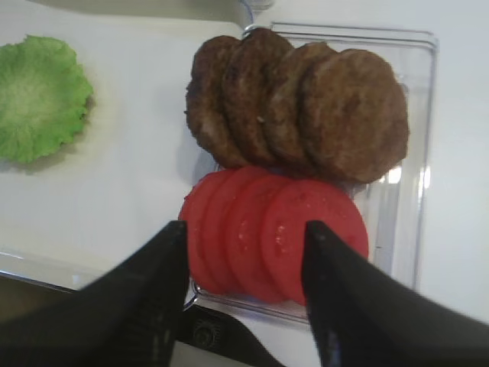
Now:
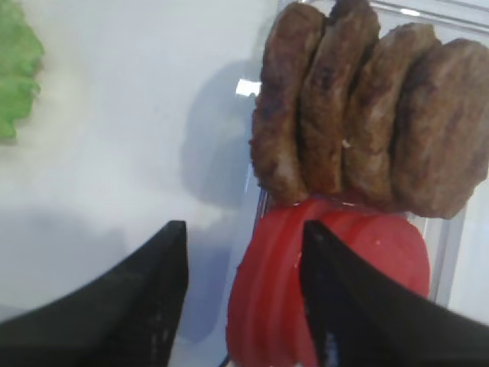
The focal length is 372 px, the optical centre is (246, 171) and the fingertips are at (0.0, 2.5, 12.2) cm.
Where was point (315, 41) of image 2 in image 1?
[229, 54]
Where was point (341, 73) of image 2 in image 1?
[244, 70]
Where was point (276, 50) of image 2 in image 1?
[198, 58]
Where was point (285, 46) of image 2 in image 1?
[204, 55]
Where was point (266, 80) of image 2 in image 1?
[193, 75]
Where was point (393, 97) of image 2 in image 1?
[291, 87]
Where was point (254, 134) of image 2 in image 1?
[187, 107]
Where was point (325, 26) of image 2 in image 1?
[237, 45]
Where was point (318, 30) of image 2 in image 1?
[231, 48]
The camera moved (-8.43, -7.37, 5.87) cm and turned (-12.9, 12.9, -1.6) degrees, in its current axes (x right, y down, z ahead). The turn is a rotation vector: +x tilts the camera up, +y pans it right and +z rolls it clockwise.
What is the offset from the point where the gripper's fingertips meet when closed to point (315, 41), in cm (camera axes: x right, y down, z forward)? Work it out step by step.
Same point in image 1: (229, 54)
Lens distortion: small
Without the rotation = (229, 54) rotated by (12.9, -12.9, 1.6) degrees = (141, -56)
Parallax in x = 141 - 315 = -174 px
Pixels from centre = 141 - 246 = -105 px
Depth = (focal length * move right - pixels from centre * move ahead) / parallax = (372 * (-8.43) - (-105) * 5.87) / (-174) = (-3135.96 - (-616.35)) / (-174) = -2519.61 / (-174) = 14.5 cm
Right of the camera = (x - centre x) * depth / focal length = (315 - 246) * 14.5 / 372 = 2.7 cm
Down from the camera = (y - centre y) * depth / focal length = (41 - 171) * 14.5 / 372 = -5.1 cm
From the fingertips = (right, down, depth) - fingertips = (2.7, -5.1, 14.5) - (0.0, 2.5, 12.2) = (2.7, -7.6, 2.3) cm
Is that point where the fingertips would close? no
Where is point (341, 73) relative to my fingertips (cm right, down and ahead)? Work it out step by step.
Same point in image 1: (244, 70)
Lens distortion: small
Without the rotation = (244, 70) rotated by (12.9, -12.9, 1.6) degrees = (158, -34)
Parallax in x = 158 - 341 = -183 px
Pixels from centre = 158 - 246 = -88 px
Depth = (focal length * move right - pixels from centre * move ahead) / parallax = (372 * (-8.43) - (-88) * 5.87) / (-183) = (-3135.96 - (-516.56)) / (-183) = -2619.4 / (-183) = 14.3 cm
Right of the camera = (x - centre x) * depth / focal length = (341 - 246) * 14.3 / 372 = 3.7 cm
Down from the camera = (y - centre y) * depth / focal length = (73 - 171) * 14.3 / 372 = -3.8 cm
From the fingertips = (right, down, depth) - fingertips = (3.7, -3.8, 14.3) - (0.0, 2.5, 12.2) = (3.7, -6.3, 2.1) cm
Is that point where the fingertips would close? no
